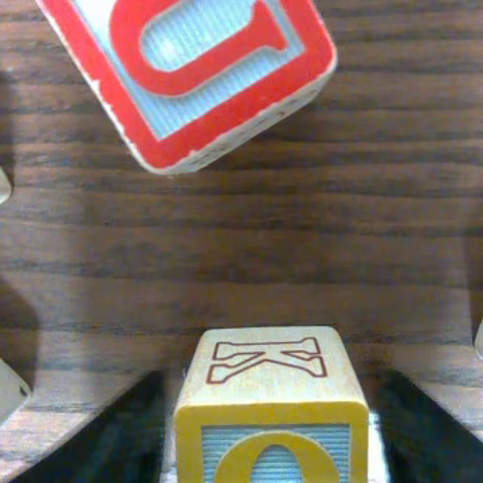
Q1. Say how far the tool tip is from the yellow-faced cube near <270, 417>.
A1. The yellow-faced cube near <270, 417> lies roughly 1.2 inches from the fingertips.

